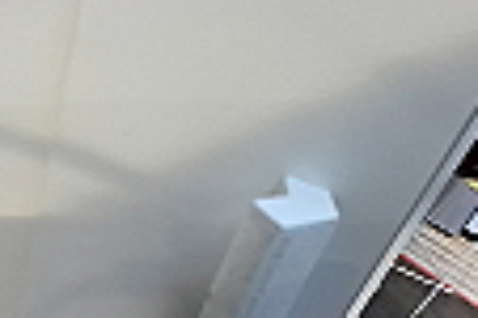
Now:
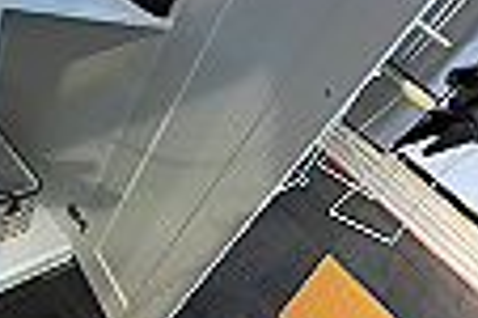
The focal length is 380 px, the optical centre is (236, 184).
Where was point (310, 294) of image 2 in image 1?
out of view
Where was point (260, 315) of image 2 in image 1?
out of view
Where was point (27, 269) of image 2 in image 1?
out of view
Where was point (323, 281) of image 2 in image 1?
out of view
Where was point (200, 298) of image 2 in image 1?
out of view
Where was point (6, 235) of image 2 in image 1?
out of view
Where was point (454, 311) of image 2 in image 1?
out of view
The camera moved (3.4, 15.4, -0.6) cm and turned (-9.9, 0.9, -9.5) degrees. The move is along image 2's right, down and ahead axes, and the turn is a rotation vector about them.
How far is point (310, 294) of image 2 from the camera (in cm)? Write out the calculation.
Same point in image 1: out of view, so can't triangulate
Depth by eye: about 161.0 cm
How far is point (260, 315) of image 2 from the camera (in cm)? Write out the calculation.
Same point in image 1: out of view, so can't triangulate
Depth by eye: about 141.5 cm
